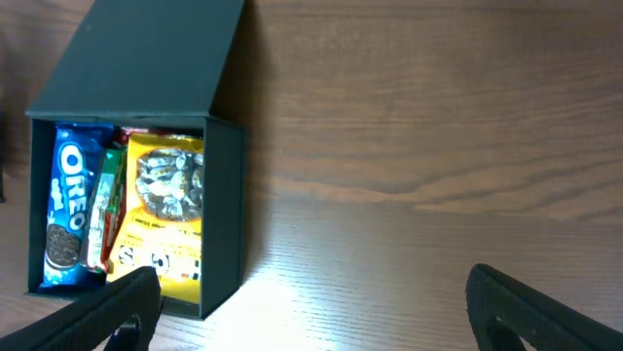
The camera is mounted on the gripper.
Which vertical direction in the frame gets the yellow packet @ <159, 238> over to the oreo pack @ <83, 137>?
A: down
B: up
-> B
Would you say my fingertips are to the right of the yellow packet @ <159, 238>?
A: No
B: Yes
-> B
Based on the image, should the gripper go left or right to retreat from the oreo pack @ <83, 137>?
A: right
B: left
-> A
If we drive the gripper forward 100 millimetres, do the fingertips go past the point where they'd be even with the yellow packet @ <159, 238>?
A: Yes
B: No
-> B
